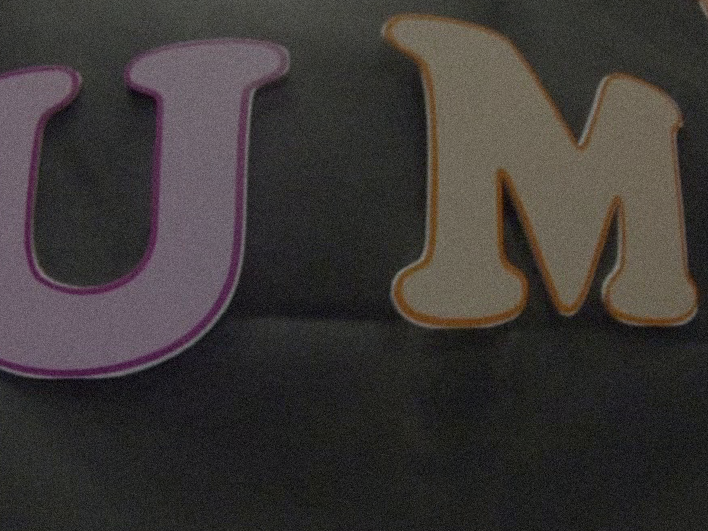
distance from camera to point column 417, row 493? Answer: Around 14.0 in
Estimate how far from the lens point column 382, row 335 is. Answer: Around 14.6 in
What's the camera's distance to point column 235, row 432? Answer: Around 13.3 in
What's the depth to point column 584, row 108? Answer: Around 18.2 in
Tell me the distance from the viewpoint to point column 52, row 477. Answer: Around 12.1 in
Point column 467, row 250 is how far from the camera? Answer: Around 15.5 in
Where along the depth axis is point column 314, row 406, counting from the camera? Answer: Around 13.9 in
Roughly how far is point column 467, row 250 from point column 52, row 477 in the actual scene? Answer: Around 14.3 in
